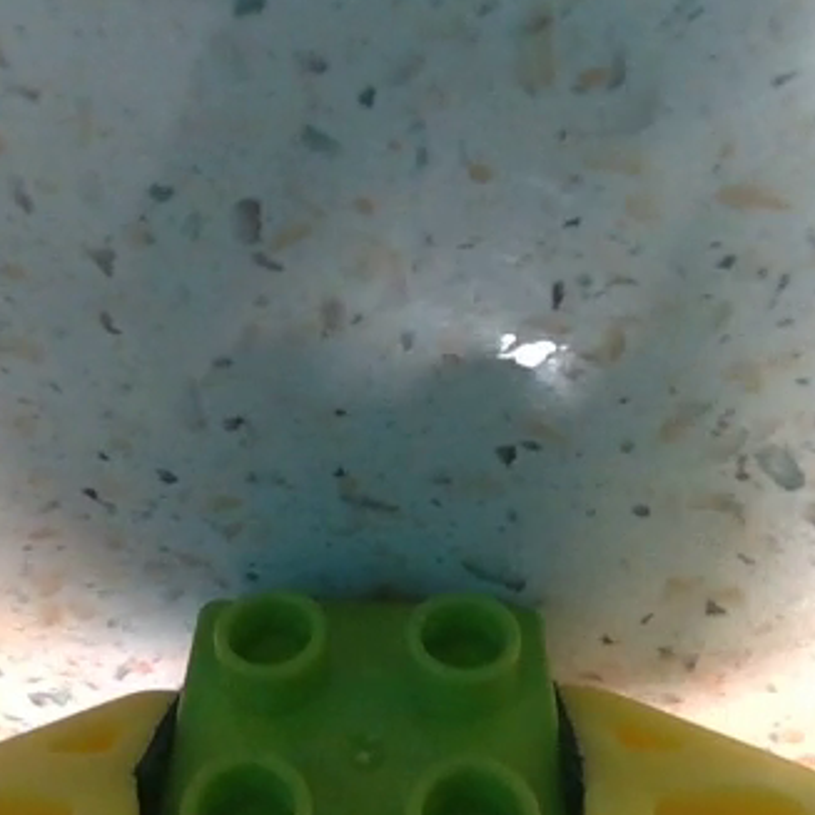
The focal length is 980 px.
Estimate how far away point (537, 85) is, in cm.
6.3
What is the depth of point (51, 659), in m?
0.108
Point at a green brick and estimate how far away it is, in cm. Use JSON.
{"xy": [327, 711], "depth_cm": 8.4}
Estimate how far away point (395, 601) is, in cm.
9.4
